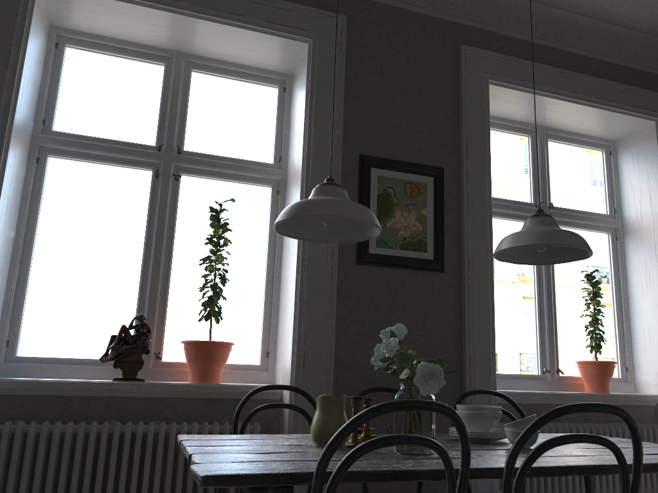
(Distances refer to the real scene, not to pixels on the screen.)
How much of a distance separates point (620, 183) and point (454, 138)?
5.35ft

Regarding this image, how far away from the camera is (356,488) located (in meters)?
2.77

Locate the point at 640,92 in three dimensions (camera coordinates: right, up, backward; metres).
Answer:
(1.99, 1.07, -3.95)

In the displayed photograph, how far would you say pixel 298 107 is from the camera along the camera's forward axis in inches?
128

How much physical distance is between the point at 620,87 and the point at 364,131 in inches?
76.7

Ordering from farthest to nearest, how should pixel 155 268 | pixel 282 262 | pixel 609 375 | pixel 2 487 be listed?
pixel 609 375 > pixel 282 262 > pixel 155 268 > pixel 2 487

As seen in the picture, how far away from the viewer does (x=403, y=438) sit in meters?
1.27

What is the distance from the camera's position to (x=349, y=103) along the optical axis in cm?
319

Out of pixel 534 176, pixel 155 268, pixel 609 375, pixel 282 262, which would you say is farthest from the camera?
pixel 534 176

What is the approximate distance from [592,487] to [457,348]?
92 cm

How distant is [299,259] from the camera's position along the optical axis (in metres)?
2.90

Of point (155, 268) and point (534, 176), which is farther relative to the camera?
point (534, 176)

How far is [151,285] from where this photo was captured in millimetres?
2989

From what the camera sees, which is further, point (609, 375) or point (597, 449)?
point (609, 375)

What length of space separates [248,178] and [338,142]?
1.98 feet

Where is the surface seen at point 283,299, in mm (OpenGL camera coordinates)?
(-380, -288, -3092)

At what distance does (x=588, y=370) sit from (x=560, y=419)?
1.29 feet

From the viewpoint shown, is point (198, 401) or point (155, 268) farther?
point (155, 268)

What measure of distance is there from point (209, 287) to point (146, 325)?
1.19 feet

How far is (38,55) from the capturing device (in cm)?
289

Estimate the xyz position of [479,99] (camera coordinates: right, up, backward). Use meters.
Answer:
(0.77, 0.89, -3.47)

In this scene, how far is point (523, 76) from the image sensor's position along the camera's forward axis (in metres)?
3.62

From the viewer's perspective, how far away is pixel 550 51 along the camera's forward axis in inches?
149
